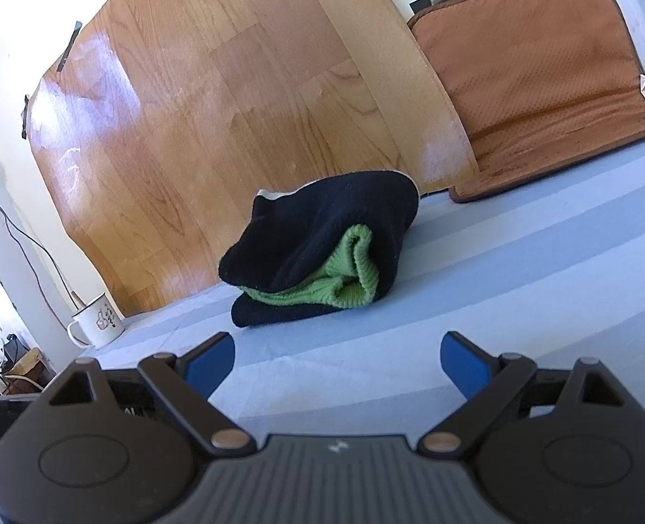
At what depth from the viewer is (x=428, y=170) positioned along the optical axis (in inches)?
17.90

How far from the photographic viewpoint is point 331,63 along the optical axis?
437mm

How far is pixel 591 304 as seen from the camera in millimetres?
148

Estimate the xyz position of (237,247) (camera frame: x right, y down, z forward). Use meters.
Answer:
(-0.074, -0.012, 0.312)

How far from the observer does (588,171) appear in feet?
0.85

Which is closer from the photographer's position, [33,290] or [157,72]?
[157,72]

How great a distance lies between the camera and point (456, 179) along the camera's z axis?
1.439 ft

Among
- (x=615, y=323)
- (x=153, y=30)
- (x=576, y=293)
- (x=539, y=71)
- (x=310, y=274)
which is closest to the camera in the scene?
(x=615, y=323)

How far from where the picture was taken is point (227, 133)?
1.662 feet

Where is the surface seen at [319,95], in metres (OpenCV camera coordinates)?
(-0.006, -0.229, 0.461)

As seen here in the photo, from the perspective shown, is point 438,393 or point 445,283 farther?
point 445,283

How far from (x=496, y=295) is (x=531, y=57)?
0.37 metres

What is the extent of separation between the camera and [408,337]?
0.21 meters

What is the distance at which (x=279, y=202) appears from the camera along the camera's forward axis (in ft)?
1.23

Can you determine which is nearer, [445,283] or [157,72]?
[445,283]

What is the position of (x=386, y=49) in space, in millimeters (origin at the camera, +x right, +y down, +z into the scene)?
(82, -279, 410)

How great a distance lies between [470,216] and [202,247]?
45.0 cm

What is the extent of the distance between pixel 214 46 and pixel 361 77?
22.4 centimetres

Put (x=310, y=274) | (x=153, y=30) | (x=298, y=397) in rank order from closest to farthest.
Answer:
1. (x=298, y=397)
2. (x=310, y=274)
3. (x=153, y=30)

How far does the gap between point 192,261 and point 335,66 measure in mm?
406

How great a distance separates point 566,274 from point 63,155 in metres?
0.80

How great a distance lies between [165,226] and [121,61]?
0.31m

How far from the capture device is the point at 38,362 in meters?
0.64
